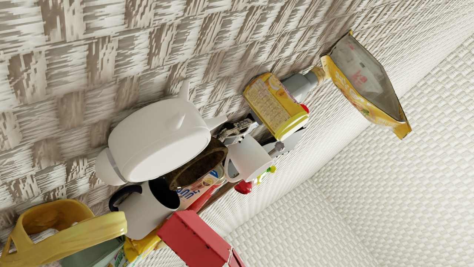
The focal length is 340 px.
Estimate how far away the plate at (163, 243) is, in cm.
98.1
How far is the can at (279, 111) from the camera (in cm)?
57.2
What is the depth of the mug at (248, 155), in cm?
79.0
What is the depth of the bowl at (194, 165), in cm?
59.6
